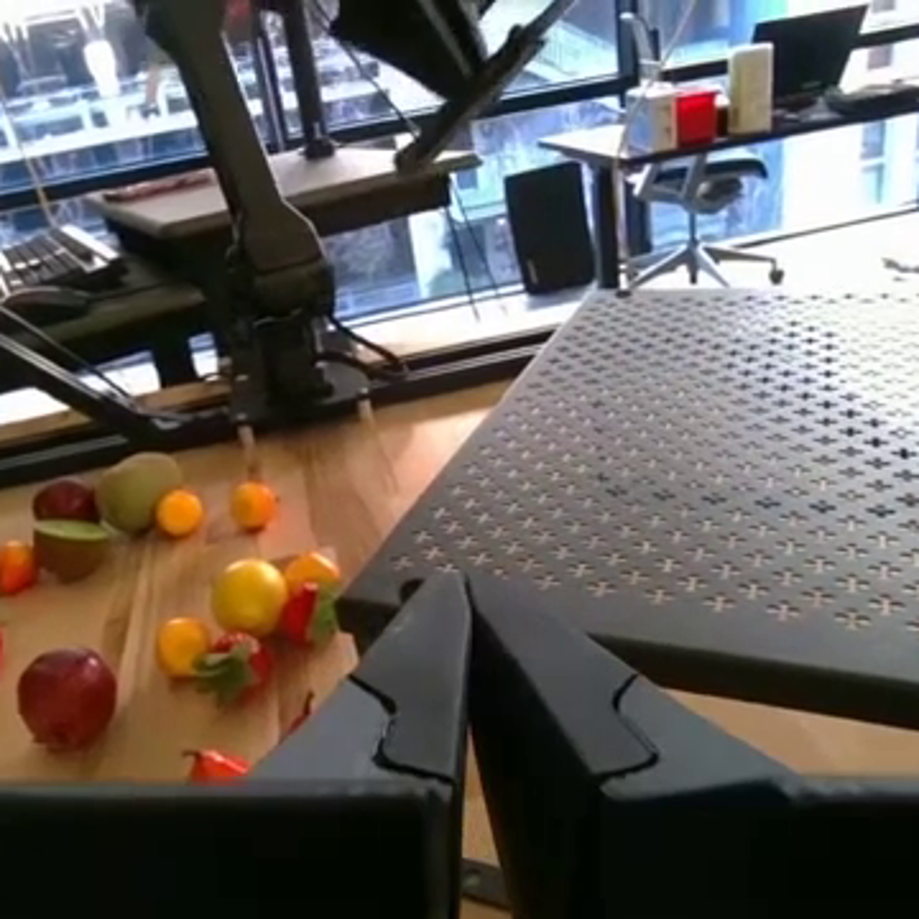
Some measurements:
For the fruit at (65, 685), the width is 0.045 m.
